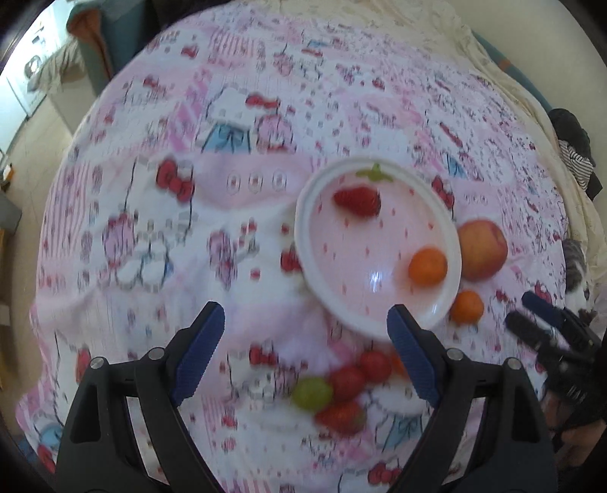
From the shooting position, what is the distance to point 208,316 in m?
0.097

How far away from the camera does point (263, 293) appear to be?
18.7cm

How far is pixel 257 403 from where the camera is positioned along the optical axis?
0.158 m

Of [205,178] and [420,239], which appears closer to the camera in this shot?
[205,178]

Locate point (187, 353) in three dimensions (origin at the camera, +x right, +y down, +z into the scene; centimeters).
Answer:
(-4.3, 4.0, 7.1)

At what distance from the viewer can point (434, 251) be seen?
0.711 feet

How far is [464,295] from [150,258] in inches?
12.57

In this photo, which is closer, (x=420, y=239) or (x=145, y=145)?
(x=145, y=145)

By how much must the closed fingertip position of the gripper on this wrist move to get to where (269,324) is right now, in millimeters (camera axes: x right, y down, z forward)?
(-28, 30, 46)

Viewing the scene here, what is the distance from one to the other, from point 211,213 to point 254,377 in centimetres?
15.1

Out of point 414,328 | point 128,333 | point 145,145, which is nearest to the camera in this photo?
point 414,328

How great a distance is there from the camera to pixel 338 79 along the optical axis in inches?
12.39

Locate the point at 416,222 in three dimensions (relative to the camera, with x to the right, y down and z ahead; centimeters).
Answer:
(13.7, -2.6, 26.4)

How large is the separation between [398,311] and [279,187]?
6.50 inches

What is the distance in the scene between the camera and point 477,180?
30.2 centimetres

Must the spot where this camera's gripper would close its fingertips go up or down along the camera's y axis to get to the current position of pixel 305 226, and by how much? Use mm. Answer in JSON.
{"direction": "up", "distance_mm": 49}

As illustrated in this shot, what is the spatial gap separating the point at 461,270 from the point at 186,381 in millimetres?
300

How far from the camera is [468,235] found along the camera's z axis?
0.234 meters

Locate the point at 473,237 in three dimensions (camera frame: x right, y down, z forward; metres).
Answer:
(0.201, -0.006, 0.227)

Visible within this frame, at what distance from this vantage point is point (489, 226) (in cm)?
21.9

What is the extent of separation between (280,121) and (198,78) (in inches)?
5.48

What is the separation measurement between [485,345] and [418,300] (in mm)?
130

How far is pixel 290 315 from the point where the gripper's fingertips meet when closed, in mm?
60

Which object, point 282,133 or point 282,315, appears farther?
point 282,133

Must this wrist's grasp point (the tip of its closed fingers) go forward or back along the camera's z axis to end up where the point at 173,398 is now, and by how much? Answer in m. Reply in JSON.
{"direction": "back", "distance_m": 0.078}

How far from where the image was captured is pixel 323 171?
0.228 m

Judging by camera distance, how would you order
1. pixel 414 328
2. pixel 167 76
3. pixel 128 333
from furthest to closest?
1. pixel 167 76
2. pixel 128 333
3. pixel 414 328
